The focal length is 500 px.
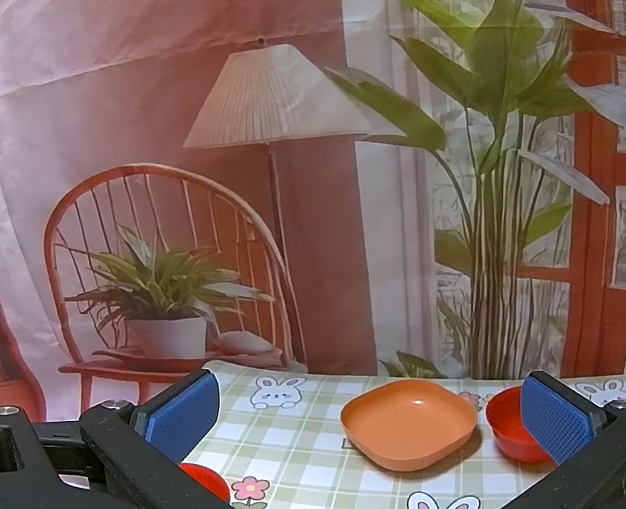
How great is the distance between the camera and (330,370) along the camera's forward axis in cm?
75.7

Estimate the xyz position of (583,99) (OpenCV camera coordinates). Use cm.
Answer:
(31.5, -18.4, 52.0)

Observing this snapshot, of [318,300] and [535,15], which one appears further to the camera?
[318,300]

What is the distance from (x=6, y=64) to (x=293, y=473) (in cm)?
68.7

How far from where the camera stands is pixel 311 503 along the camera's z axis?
466 mm

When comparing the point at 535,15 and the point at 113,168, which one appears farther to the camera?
the point at 113,168

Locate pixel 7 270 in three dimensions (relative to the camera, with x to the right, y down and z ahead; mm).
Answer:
(-516, 27, 740)

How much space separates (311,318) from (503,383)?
0.928 ft

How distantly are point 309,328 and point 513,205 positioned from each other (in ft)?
1.090

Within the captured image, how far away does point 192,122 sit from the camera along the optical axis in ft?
2.027

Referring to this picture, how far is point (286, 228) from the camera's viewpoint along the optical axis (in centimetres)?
66.0

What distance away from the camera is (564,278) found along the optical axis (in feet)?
1.970

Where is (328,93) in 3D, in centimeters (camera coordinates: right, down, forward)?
(1.6, -18.9, 58.0)

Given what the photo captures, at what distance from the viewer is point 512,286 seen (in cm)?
62.6

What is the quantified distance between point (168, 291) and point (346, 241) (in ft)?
0.915

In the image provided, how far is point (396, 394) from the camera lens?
0.608 metres

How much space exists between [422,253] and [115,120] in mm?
444

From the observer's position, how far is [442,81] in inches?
21.70

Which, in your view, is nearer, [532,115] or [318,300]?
[532,115]

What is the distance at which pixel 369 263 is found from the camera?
26.02 inches

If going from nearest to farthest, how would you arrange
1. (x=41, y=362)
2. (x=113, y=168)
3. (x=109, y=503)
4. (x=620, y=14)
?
(x=109, y=503)
(x=620, y=14)
(x=113, y=168)
(x=41, y=362)

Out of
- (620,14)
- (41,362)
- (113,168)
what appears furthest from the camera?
(41,362)

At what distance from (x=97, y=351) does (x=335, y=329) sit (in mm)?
409
